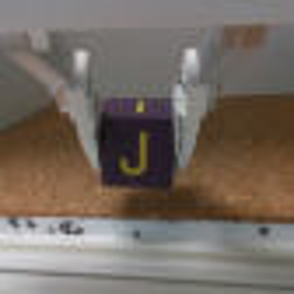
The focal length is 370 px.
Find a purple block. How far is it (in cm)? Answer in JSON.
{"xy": [138, 138], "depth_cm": 17.9}
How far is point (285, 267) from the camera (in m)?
0.167
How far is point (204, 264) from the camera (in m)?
0.174
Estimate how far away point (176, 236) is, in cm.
19.2
